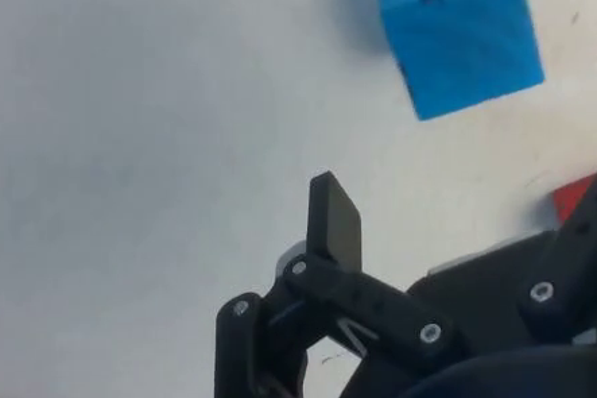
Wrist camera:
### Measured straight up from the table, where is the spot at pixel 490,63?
0.053 metres

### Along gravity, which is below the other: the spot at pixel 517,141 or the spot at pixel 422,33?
the spot at pixel 517,141

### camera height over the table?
0.305 metres

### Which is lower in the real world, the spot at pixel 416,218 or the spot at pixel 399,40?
the spot at pixel 416,218

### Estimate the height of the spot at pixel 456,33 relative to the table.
0.053 metres

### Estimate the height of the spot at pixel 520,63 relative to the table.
0.053 metres

